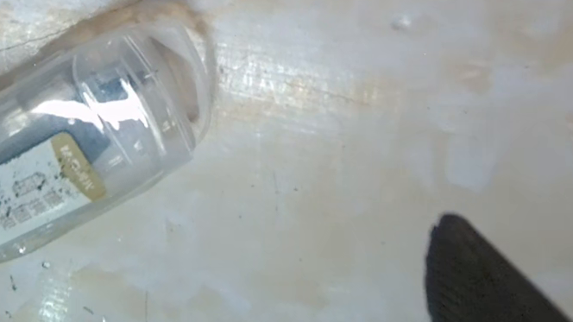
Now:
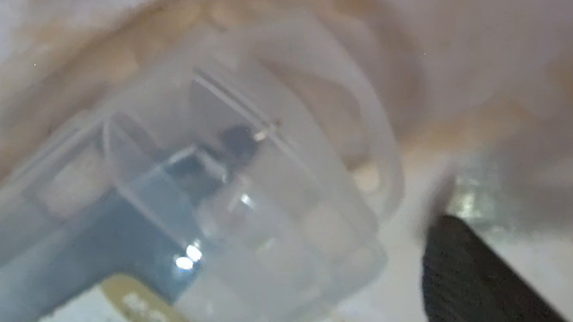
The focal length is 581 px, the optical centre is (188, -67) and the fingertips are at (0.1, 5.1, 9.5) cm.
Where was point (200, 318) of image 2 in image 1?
[99, 170]
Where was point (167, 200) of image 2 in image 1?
[98, 99]
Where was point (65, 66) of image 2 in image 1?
[55, 32]
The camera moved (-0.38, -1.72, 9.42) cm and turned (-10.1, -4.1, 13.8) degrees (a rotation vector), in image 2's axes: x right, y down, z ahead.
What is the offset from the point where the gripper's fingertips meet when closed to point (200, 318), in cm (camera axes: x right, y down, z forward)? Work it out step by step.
Match in image 1: (99, 170)
Lens distortion: small
Without the rotation = (99, 170) rotated by (10.1, 4.1, -13.8) degrees = (188, 66)
Shift in y = 66 - 318 = -252 px
Pixels from centre = 66 - (-67) = 133 px
Depth = (focal length * move down - pixels from centre * move ahead) / shift = (581 * (-1.72) - 133 * 9.42) / (-252) = (-999.32 - 1252.86) / (-252) = -2252.18 / (-252) = 8.9 cm
Right of the camera: about 0.2 cm
Down from the camera: about 5.5 cm
Offset = (right, down, depth) - fingertips = (0.2, 5.5, 8.9) - (0.1, 5.1, 9.5) = (0.1, 0.4, -0.6) cm
Between the fingers? yes
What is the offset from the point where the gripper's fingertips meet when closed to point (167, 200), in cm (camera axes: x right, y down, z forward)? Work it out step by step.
Match in image 1: (98, 99)
Lens distortion: small
Without the rotation = (98, 99) rotated by (10.1, 4.1, -13.8) degrees = (171, 4)
Shift in y = 4 - 200 = -196 px
Pixels from centre = 4 - (-67) = 71 px
Depth = (focal length * move down - pixels from centre * move ahead) / shift = (581 * (-1.72) - 71 * 9.42) / (-196) = (-999.32 - 668.82) / (-196) = -1668.14 / (-196) = 8.5 cm
Right of the camera: about -0.3 cm
Down from the camera: about 3.7 cm
Offset = (right, down, depth) - fingertips = (-0.3, 3.7, 8.5) - (0.1, 5.1, 9.5) = (-0.4, -1.4, -1.0) cm
Between the fingers? maybe
